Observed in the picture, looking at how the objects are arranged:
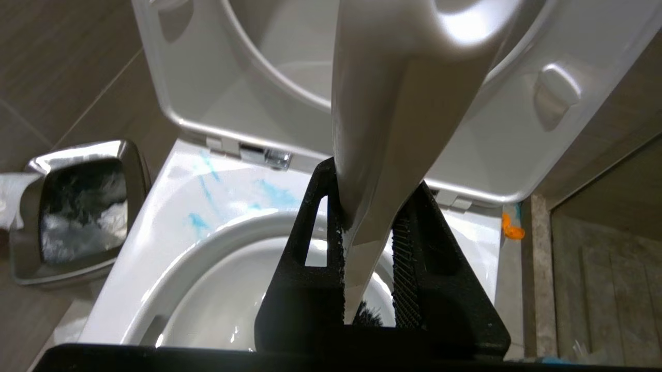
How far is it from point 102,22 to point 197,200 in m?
0.457

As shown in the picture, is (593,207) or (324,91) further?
(593,207)

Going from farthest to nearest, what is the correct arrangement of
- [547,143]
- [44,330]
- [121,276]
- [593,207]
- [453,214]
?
[593,207] > [44,330] > [453,214] > [121,276] > [547,143]

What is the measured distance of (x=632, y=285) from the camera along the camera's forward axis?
0.775 meters

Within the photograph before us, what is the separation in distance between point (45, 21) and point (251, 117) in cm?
42.5

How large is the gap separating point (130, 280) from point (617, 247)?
105.1cm

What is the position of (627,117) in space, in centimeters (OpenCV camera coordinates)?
(53.0, -12.4, 58.9)

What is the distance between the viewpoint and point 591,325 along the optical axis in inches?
28.39

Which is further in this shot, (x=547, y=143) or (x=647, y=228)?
(x=647, y=228)

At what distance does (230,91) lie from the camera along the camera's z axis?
326 millimetres

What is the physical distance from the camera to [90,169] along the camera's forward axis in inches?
21.77

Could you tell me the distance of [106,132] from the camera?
2.189 feet

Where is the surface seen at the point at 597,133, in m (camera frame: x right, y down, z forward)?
(0.520, -0.104, 0.645)

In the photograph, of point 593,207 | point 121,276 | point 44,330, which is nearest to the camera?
point 121,276

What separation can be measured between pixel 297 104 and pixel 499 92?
17.4cm

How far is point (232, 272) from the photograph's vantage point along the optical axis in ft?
1.358

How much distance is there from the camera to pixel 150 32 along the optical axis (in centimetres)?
29.7

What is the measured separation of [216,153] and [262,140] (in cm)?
7.5

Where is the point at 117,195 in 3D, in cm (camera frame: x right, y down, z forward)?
(-39.6, 1.6, 61.1)

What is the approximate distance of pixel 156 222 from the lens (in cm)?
35.9

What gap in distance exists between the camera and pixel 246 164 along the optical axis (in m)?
0.402

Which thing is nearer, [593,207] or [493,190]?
[493,190]

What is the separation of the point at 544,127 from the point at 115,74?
0.729m
